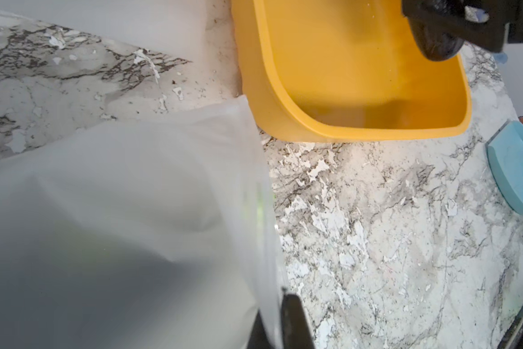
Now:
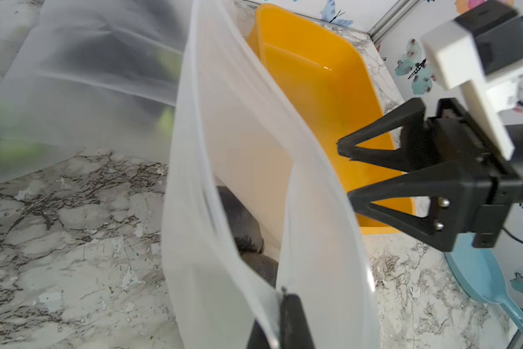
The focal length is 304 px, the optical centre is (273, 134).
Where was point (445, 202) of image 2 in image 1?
moved
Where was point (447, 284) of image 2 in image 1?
[488, 197]
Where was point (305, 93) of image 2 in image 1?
out of view
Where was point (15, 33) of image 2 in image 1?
out of view
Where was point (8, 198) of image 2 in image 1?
out of view
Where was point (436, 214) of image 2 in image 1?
moved
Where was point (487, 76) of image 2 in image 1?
moved
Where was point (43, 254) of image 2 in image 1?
out of view
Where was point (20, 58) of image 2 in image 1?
out of view
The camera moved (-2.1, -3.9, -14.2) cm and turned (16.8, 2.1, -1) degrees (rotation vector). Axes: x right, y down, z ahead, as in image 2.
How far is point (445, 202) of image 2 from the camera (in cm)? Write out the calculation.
Same point in image 1: it moved, so can't triangulate
Estimated depth ≈ 18.9 cm
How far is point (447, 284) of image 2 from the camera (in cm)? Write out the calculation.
Same point in image 1: (488, 197)
Lens distortion: small, but non-square pixels can throw off triangulation
Estimated depth ≈ 53.7 cm
